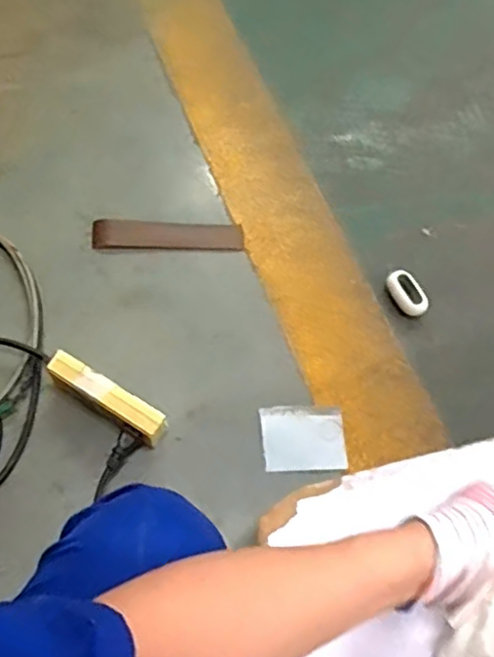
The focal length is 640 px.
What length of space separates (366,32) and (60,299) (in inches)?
36.24

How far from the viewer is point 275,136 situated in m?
1.127

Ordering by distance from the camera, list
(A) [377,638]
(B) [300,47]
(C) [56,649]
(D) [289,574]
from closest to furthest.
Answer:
1. (C) [56,649]
2. (D) [289,574]
3. (A) [377,638]
4. (B) [300,47]

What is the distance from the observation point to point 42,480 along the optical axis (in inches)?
33.51

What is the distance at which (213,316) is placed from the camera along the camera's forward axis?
971mm

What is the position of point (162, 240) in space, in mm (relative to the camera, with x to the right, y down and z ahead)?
(-134, -139, 1003)

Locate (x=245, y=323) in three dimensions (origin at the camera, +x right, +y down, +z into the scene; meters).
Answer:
(-0.004, -0.008, 0.973)

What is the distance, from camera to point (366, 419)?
91.9 cm

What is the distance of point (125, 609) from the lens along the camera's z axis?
1.088 feet

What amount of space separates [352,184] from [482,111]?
1.108ft

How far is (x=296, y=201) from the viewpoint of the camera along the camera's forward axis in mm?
1077

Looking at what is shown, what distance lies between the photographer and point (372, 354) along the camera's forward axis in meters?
0.961

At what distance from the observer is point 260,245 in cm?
103.1

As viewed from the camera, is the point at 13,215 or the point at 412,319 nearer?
the point at 412,319

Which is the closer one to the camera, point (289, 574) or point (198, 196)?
point (289, 574)

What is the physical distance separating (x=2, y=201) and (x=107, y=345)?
1.215 ft

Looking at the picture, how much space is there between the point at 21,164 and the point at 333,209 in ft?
1.837

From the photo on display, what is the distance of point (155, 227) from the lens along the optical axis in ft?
3.304

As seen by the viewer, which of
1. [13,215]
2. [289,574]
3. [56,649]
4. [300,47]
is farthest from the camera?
[300,47]

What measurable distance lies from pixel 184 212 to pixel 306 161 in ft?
0.835

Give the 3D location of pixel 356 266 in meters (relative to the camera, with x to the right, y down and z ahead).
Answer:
(0.171, -0.099, 1.022)

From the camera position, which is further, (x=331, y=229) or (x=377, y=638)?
(x=331, y=229)

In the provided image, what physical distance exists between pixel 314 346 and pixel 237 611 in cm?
64.4
